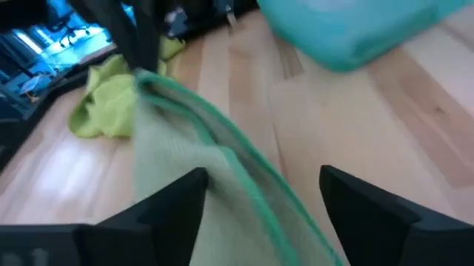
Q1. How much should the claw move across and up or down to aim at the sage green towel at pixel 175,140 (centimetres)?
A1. left 4.4 cm / up 0.9 cm

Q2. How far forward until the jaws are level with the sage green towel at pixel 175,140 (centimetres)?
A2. 2.3 cm

